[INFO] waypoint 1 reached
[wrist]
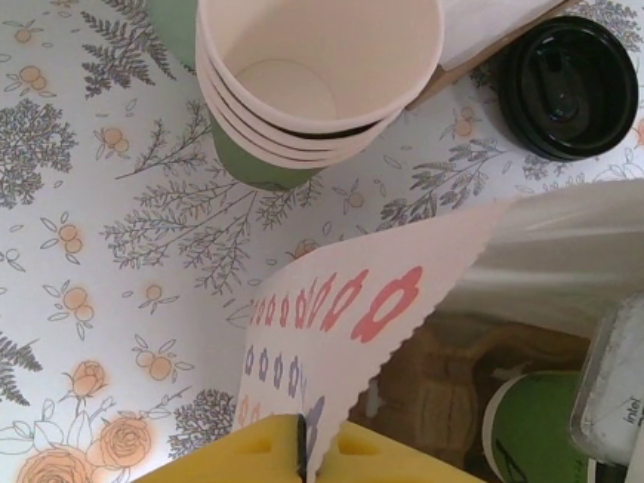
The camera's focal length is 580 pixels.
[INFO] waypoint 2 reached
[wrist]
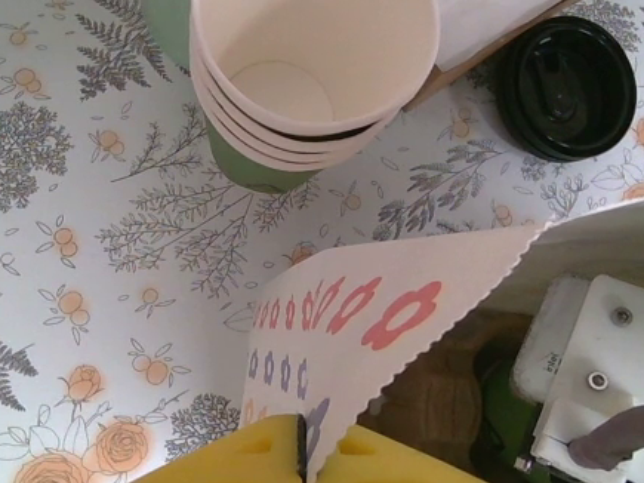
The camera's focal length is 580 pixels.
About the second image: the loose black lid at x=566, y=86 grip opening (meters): 0.091
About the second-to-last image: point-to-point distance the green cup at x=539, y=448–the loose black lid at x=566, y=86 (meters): 0.243
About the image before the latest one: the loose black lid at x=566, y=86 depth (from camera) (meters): 0.375
